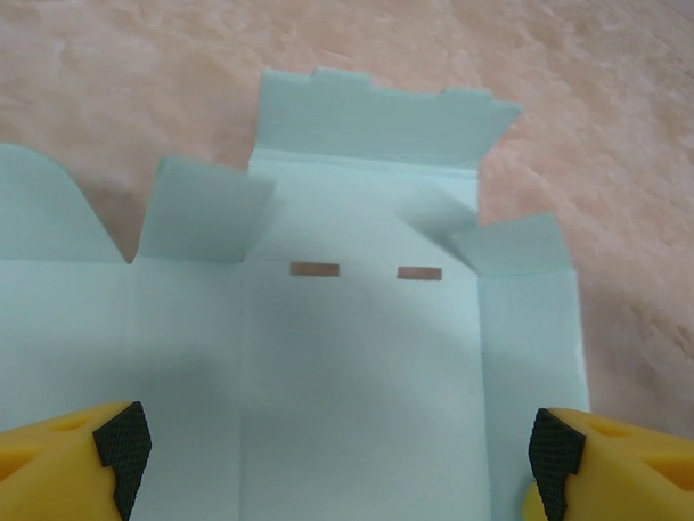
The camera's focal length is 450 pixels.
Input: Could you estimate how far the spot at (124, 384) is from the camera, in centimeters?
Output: 16 centimeters
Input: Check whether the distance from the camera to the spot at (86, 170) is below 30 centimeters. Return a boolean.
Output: True
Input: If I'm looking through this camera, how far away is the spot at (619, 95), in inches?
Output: 15 inches
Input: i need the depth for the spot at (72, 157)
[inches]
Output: 8 inches
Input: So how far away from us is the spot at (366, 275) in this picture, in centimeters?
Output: 21 centimeters
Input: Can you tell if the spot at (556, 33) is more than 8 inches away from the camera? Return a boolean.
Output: True
